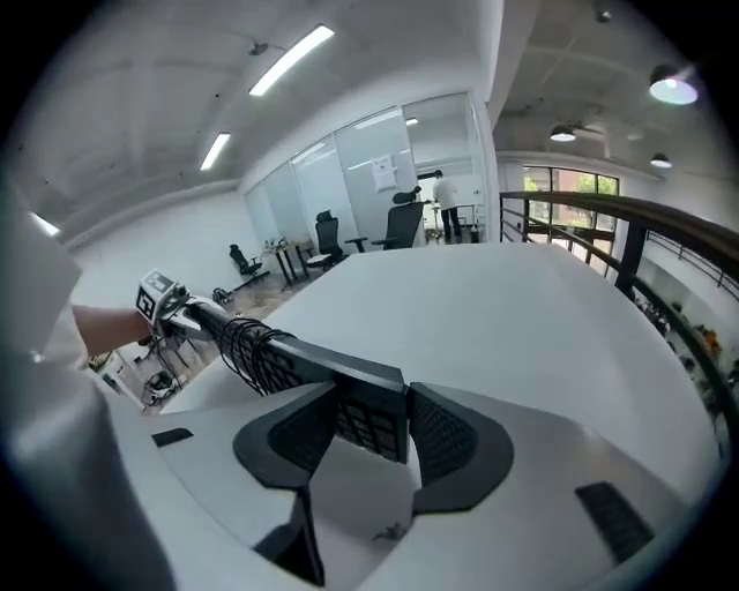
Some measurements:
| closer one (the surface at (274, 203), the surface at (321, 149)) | the surface at (321, 149) |
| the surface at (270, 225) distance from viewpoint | 12.6 ft |
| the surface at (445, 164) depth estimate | 11.7 ft |
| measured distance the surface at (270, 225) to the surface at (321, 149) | 7.7 ft |
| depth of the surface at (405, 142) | 6.0 ft |
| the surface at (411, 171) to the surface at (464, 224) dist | 9.0 ft |
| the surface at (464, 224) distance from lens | 13.1 ft |
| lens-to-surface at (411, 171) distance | 6.6 ft |
